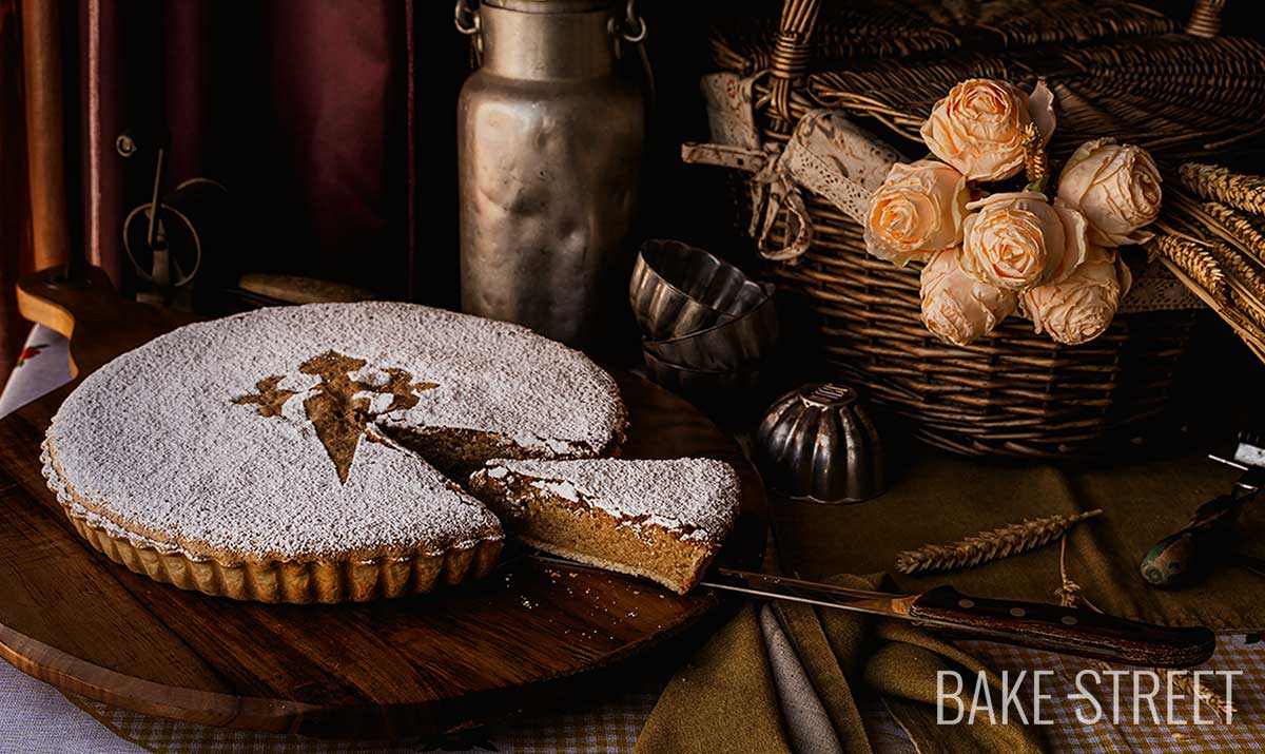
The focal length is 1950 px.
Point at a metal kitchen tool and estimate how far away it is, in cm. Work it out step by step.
Position in the image: (983, 620)
Edges: (538, 555), (1210, 651)
Size in the image = √((1210 − 538)² + (651 − 555)²) = 679 px
Real size ≈ 26.9 cm
Distance = focal length × real size / size in the image = 1950 × 26.9 / 679 = 77.3 cm
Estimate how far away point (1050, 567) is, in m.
0.894
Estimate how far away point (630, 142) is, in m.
1.004
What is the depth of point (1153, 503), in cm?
94.8
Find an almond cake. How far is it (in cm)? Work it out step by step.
Position in the image: (316, 449)
Edges: (49, 480), (620, 409)
Size in the image = √((620 − 49)² + (480 − 409)²) = 575 px
Real size ≈ 25.3 cm
Distance = focal length × real size / size in the image = 1950 × 25.3 / 575 = 85.8 cm
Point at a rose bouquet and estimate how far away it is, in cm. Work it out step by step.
Position in the image: (1013, 217)
Edges: (884, 182), (1147, 238)
Size in the image = √((1147 − 884)² + (238 − 182)²) = 269 px
Real size ≈ 11.6 cm
Distance = focal length × real size / size in the image = 1950 × 11.6 / 269 = 84.1 cm
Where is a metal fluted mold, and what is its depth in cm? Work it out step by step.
Position in the image: (687, 290)
Edges: (628, 286), (766, 296)
Size in the image = √((766 − 628)² + (296 − 286)²) = 138 px
Real size ≈ 7.2 cm
Distance = focal length × real size / size in the image = 1950 × 7.2 / 138 = 101.7 cm
